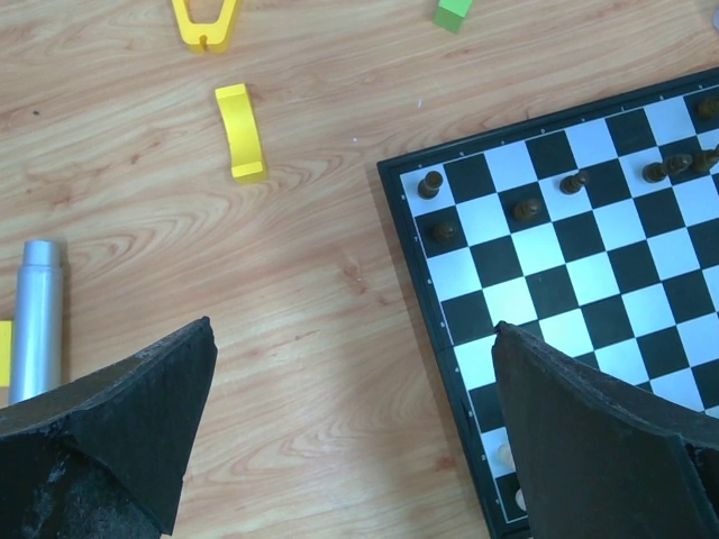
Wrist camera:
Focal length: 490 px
- If you want to line up with the board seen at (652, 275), is it a left or a right move?
- right
- How far left/right must the TCP travel to sit in line with the silver cylinder? (in centimeters)
- left by 24.4 cm
- How much approach distance remains between the fingertips and the board? (in centimeters)
- 16.5 cm
- what's the forward distance to the silver cylinder from the fingertips along the tool axis
(in centimeters)
- 11.6 cm
